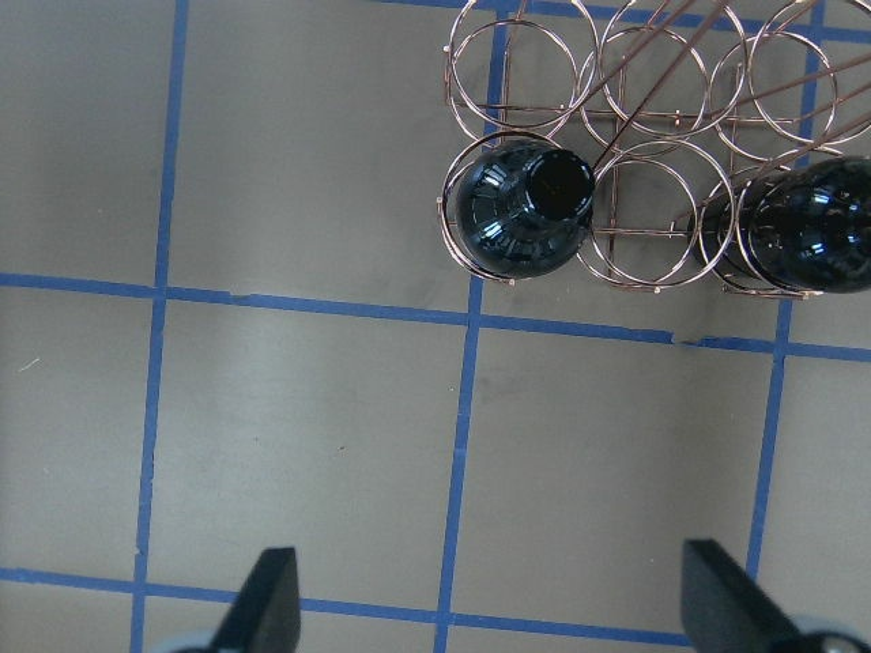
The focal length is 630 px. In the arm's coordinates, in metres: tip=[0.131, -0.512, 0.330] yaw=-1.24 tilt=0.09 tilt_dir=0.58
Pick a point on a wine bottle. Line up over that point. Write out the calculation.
Wine bottle: at (524, 196)
Where the gripper would land: (465, 400)
Offset right in the image ≈ 0.020 m
Offset up in the image ≈ 0.106 m
Image right, in the arm's axes = (cos(yaw), sin(yaw)) = (cos(-1.24), sin(-1.24)) = (0.325, -0.946)
Image up, in the arm's axes = (-sin(yaw), cos(yaw)) = (0.946, 0.325)
Move = offset right × image right + offset up × image up = 0.020 × (0.325, -0.946) + 0.106 × (0.946, 0.325) = (0.107, 0.016) m
Goal = tip + move = (0.131, -0.512) + (0.107, 0.016) = (0.238, -0.496) m
Length of the move = √(0.107² + 0.016²) = 0.108 m
Lined up to begin with (within 0.02 m)? 0.108 ≥ 0.02, so no
